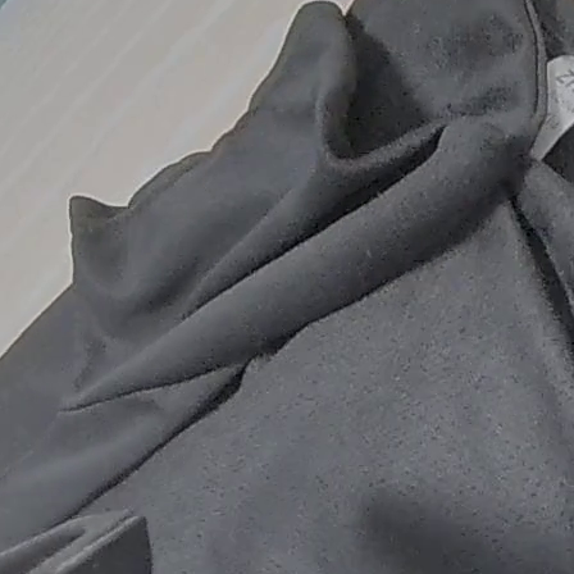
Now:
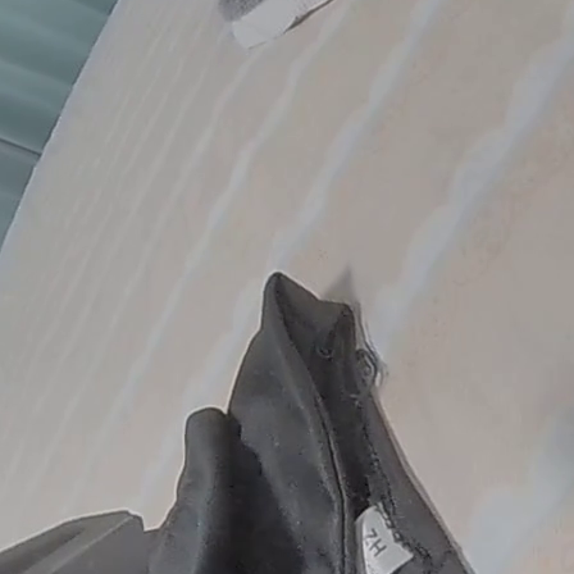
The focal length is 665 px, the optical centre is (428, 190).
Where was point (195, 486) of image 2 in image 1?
[313, 56]
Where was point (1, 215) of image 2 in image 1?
out of view
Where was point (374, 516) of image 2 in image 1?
[571, 61]
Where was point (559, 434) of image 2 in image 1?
out of view
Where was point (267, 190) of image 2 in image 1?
out of view
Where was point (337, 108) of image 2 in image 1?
out of view
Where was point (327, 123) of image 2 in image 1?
out of view
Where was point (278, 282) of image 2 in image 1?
out of view
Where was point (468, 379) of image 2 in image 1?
out of view
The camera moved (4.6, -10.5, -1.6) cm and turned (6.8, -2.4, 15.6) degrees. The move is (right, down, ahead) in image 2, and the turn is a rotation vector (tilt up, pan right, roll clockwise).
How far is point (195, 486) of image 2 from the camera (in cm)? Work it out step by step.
Same point in image 1: (313, 56)
Lens distortion: too large to triangulate
Depth by eye: about 21.1 cm
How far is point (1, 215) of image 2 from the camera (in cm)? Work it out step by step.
Same point in image 1: out of view, so can't triangulate
Depth by eye: about 166.7 cm
